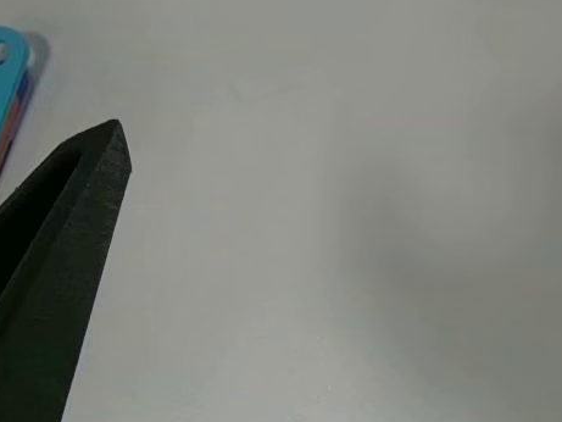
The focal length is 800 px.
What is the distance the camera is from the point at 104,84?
290 millimetres

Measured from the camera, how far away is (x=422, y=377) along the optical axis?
0.811ft

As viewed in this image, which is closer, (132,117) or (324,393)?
(324,393)

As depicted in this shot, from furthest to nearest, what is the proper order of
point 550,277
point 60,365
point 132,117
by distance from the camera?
point 132,117 > point 550,277 > point 60,365

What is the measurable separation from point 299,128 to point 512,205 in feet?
0.251

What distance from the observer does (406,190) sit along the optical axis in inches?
10.27

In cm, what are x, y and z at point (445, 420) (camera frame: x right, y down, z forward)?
(5.1, 6.4, 24.3)

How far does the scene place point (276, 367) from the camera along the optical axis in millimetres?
257

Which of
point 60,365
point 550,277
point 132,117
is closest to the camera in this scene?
point 60,365

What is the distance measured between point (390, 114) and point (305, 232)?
0.050 meters

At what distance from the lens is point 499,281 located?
9.79 inches

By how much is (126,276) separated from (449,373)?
111mm

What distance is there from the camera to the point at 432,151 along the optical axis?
26.2 centimetres

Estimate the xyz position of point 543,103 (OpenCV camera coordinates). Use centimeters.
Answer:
(8.9, -3.6, 25.8)

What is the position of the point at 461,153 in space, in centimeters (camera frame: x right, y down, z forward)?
(6.1, -1.9, 26.0)

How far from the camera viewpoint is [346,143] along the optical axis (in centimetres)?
26.8

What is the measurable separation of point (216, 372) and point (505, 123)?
0.409 ft

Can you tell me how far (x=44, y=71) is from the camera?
0.296 m

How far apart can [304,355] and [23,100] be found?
13.7 cm

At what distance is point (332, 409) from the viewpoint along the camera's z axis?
251 millimetres

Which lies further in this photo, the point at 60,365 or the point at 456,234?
the point at 456,234

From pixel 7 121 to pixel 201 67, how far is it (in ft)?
0.226
